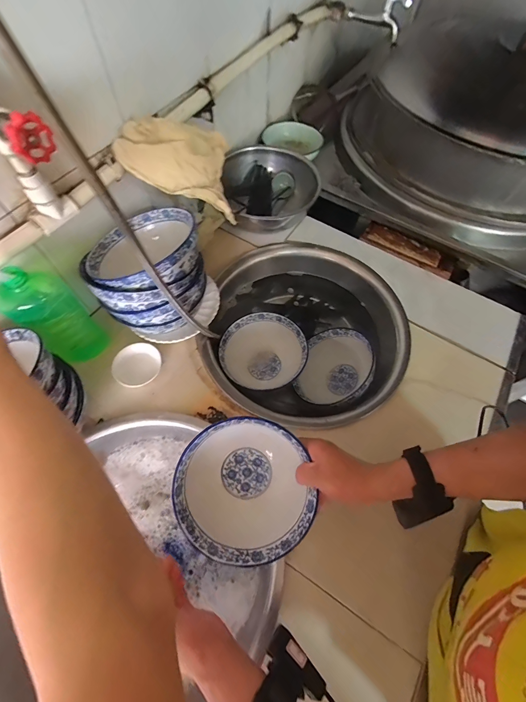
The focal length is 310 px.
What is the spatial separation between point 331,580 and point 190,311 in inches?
20.05

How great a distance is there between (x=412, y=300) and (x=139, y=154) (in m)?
0.67

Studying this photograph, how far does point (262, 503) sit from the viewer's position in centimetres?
55.4

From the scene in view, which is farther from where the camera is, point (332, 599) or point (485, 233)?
point (485, 233)

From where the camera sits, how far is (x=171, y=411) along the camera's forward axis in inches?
23.33

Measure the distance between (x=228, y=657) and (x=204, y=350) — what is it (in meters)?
0.47

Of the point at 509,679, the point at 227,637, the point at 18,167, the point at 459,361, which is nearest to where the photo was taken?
the point at 509,679

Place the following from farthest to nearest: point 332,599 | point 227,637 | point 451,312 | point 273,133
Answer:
point 273,133 → point 451,312 → point 332,599 → point 227,637

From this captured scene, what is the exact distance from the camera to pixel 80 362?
2.007 feet

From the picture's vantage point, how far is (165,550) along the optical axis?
54.9 centimetres

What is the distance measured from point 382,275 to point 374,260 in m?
0.05

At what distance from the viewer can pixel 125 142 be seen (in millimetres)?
506

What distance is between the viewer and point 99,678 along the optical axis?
0.447 ft

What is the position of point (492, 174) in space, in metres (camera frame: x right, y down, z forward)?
(0.601, -0.463, 0.807)

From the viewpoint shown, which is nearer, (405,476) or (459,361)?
(405,476)

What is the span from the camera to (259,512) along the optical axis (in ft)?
1.80

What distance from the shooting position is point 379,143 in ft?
3.71

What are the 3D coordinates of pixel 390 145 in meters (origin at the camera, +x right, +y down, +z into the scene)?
(0.451, -0.728, 1.092)

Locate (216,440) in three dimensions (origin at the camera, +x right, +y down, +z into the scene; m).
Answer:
(-0.084, 0.164, 0.562)

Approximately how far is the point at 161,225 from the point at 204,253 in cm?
27.1

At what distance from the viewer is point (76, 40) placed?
1.481 feet

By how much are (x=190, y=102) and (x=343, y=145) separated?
63.0cm

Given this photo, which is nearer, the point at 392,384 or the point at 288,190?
the point at 392,384
